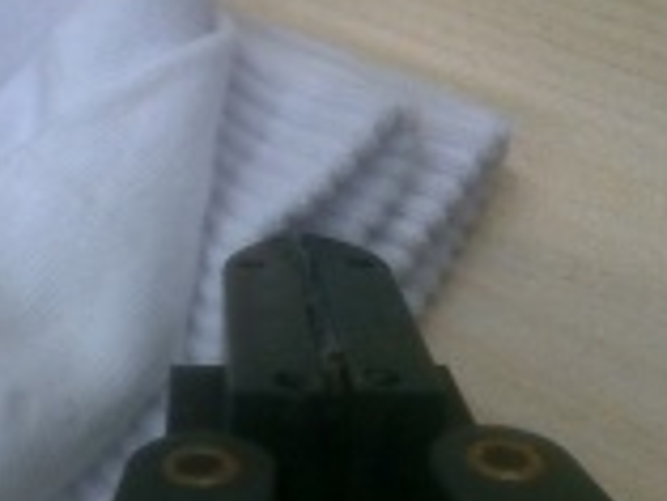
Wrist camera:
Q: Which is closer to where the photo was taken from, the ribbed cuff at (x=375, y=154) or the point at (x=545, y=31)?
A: Closer: the ribbed cuff at (x=375, y=154)
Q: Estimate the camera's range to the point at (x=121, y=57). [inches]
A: About 3.6 inches.
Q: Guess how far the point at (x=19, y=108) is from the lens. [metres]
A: About 0.092 metres from the camera.
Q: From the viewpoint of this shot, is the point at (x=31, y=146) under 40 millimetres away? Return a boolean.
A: False
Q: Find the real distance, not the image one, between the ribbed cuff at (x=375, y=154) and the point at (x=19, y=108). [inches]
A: It comes to 1.5 inches.
